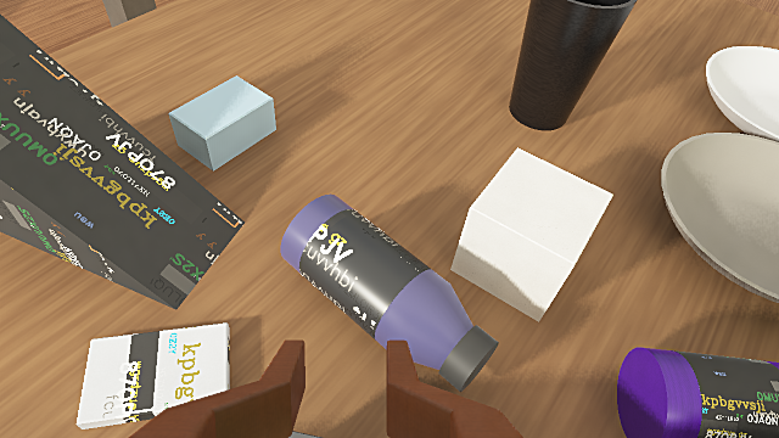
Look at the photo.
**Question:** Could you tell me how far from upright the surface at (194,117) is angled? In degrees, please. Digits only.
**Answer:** 90

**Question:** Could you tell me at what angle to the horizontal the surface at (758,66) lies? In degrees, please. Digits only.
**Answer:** 44

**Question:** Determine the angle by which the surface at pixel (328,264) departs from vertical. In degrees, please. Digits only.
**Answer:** 40

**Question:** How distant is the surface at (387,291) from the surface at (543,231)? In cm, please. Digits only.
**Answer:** 8

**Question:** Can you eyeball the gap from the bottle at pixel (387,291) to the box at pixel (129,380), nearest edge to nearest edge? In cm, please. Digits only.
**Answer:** 4

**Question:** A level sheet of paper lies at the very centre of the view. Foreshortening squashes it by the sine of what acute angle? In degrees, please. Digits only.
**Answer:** 50

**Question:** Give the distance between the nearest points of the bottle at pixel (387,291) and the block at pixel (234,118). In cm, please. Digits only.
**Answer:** 9

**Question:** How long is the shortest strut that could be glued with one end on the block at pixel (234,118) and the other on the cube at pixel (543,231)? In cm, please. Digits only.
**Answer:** 16

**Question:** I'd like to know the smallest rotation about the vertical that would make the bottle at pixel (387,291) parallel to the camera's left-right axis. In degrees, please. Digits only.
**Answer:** 42

